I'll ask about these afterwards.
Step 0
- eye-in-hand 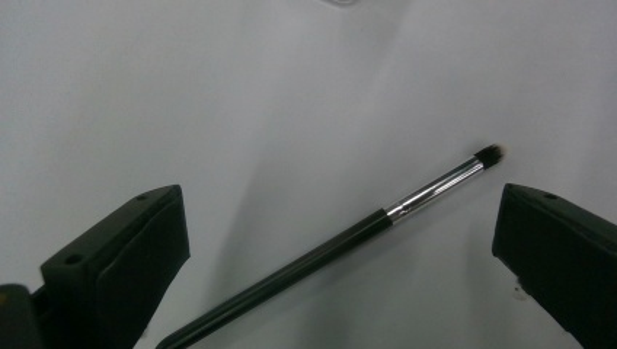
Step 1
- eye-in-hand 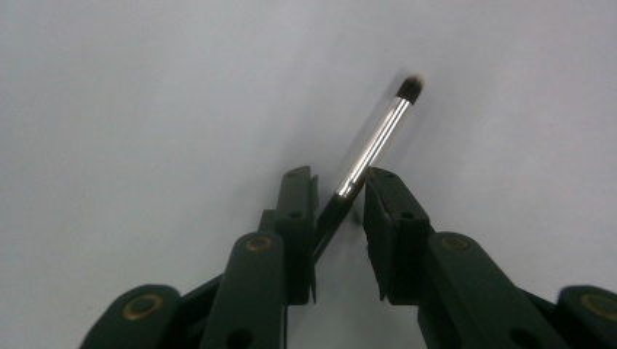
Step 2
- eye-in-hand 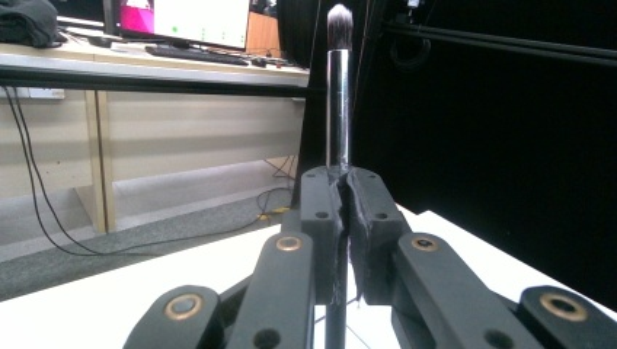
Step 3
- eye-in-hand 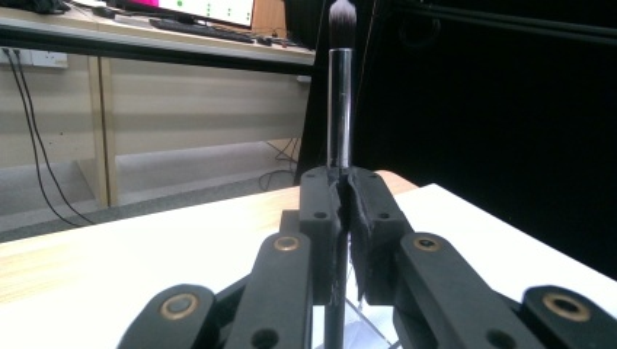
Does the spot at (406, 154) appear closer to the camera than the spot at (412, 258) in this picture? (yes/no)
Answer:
No
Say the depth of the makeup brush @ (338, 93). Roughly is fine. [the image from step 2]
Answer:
Approximately 106 mm
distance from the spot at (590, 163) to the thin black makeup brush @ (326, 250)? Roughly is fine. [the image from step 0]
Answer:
Approximately 111 mm
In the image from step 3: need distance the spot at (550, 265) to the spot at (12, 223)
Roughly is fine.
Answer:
Approximately 1584 mm
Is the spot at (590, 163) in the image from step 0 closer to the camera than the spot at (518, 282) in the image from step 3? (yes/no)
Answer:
Yes
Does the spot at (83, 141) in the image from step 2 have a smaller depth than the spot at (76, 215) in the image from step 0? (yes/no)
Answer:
No
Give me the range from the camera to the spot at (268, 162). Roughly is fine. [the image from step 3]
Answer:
Approximately 2128 mm
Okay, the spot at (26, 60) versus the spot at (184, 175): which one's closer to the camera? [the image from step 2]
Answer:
The spot at (26, 60)
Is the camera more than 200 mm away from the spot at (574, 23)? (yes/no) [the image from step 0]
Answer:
No
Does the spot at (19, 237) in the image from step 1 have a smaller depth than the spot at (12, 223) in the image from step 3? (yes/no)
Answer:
Yes
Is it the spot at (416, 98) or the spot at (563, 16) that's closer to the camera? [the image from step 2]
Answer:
The spot at (563, 16)
